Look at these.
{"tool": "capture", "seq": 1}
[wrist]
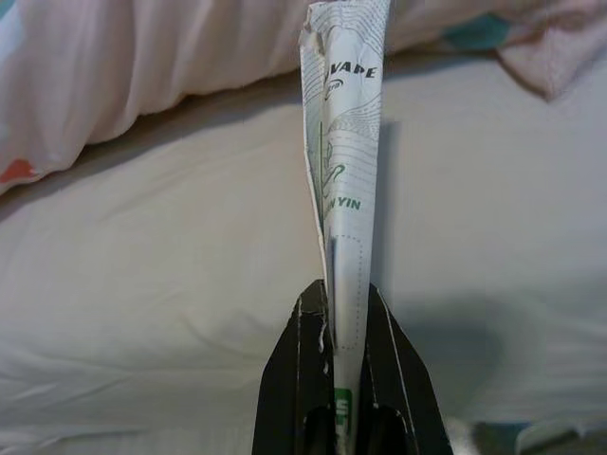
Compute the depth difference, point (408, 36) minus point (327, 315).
0.093 m
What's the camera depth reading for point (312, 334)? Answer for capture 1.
0.080 m
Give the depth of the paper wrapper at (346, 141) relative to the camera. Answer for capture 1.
0.096 m
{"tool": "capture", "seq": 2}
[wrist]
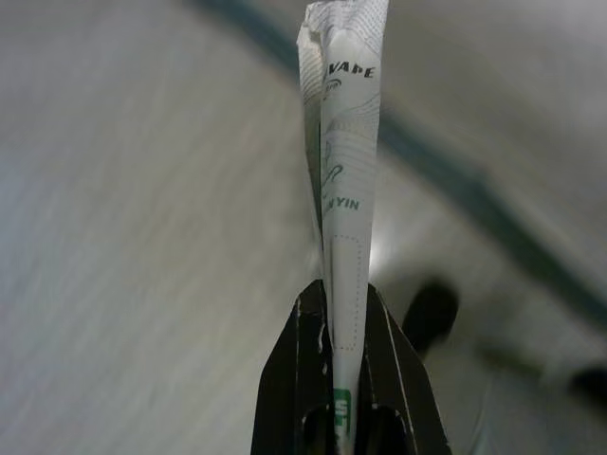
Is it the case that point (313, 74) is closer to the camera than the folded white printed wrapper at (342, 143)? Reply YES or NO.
NO
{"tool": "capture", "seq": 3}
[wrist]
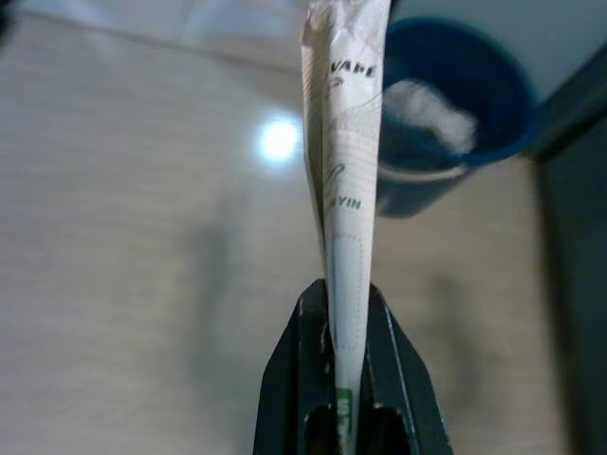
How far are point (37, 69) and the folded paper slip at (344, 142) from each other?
1.022 m
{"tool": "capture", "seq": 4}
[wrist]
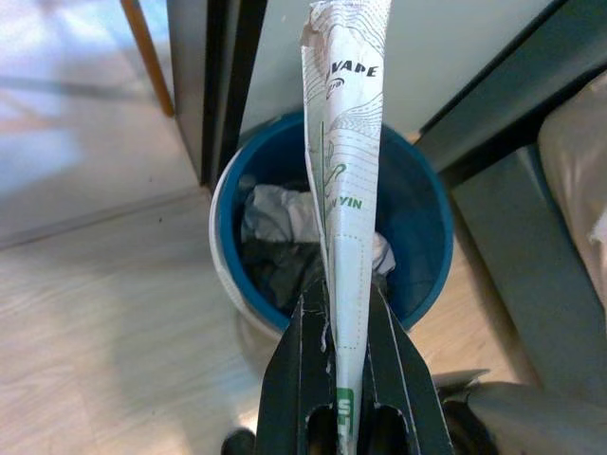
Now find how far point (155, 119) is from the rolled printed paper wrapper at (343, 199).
0.772 m
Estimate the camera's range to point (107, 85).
0.751 m
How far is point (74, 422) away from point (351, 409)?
0.660 m
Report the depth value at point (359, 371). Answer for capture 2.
0.074 m
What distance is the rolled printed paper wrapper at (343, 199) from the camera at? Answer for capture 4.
0.075 m
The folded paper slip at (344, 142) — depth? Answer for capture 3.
0.080 m
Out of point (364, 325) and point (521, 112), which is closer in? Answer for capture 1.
point (364, 325)
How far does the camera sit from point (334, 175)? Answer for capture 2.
0.083 m
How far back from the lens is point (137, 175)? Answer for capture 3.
0.790 m
